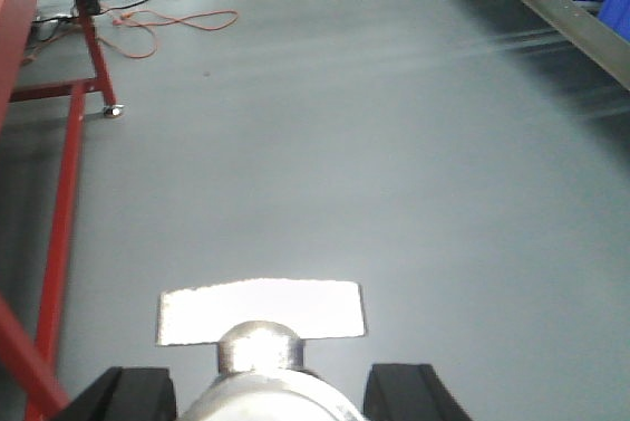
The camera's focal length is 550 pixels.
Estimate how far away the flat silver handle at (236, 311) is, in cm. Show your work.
True size ≈ 9.2 cm
Opposite edges: (158, 315), (362, 305)
Size in pixels = √((362 - 158)² + (315 - 305)²) = 204 px
Depth = focal length × true size / size in pixels = 550 × 9.2 / 204 = 24.8 cm
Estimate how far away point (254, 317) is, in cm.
23.9
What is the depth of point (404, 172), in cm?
175.5
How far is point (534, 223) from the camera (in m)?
1.576
